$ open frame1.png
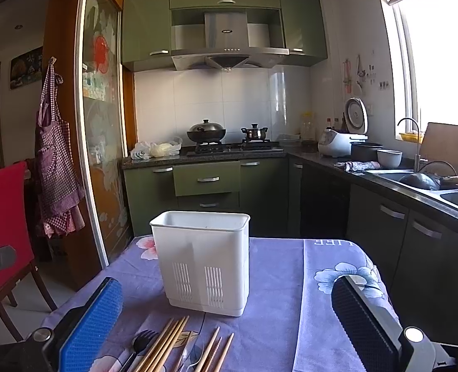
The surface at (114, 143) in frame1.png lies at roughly 177 centimetres from the camera.
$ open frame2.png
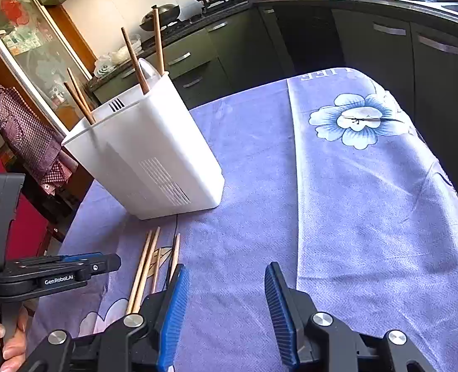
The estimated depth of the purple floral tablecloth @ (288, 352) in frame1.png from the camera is 29 centimetres.
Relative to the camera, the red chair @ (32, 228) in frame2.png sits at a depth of 110 centimetres.
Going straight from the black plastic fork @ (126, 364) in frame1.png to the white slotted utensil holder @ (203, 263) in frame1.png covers 19 centimetres.
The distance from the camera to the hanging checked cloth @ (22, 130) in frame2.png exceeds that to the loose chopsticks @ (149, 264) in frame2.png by 70 centimetres.
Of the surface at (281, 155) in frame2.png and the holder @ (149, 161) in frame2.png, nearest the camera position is the holder @ (149, 161) in frame2.png.
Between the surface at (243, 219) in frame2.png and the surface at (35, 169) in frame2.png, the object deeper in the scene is the surface at (35, 169) in frame2.png.
